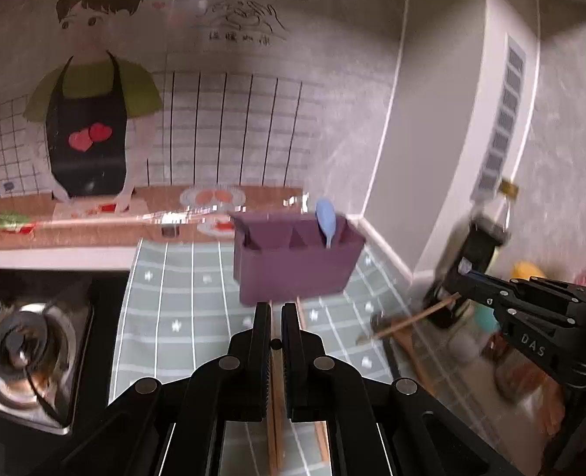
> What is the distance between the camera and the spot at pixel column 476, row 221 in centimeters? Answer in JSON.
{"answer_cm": 32.4}
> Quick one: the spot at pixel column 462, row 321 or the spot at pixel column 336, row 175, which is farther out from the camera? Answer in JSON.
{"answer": "spot at pixel column 336, row 175"}
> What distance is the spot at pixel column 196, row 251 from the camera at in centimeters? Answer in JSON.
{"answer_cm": 46.4}
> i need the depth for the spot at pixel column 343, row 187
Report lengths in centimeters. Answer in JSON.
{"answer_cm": 52.5}
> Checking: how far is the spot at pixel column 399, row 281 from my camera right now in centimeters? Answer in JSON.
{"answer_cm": 44.0}
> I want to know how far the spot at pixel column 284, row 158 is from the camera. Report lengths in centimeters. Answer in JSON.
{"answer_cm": 45.6}
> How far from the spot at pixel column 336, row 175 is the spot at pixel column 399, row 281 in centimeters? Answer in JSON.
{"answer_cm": 23.0}
